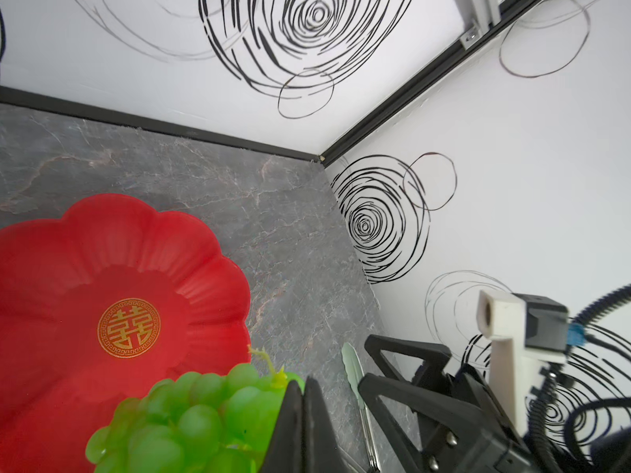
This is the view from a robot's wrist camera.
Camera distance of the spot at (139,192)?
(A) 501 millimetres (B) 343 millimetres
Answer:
(B) 343 millimetres
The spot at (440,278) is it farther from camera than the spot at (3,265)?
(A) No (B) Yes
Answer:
(B) Yes
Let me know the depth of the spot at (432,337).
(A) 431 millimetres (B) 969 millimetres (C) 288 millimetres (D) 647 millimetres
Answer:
(D) 647 millimetres
